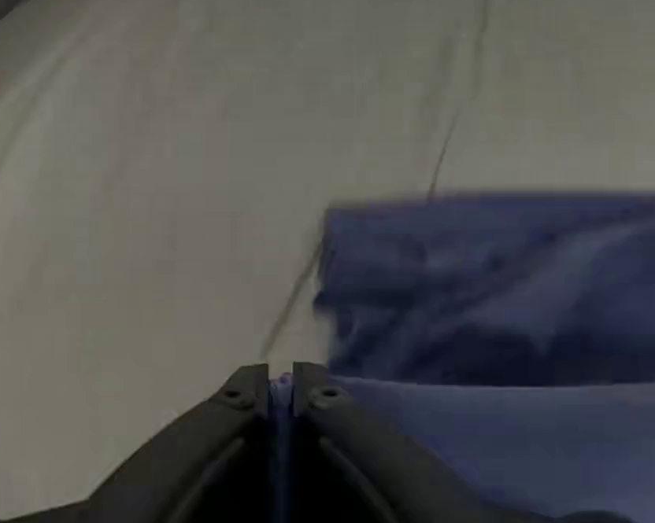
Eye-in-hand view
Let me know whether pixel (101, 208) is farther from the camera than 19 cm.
yes
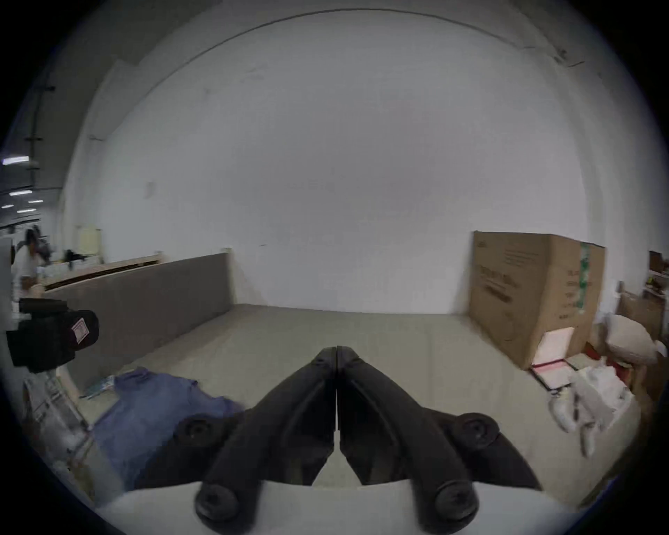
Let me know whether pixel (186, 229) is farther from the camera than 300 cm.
no
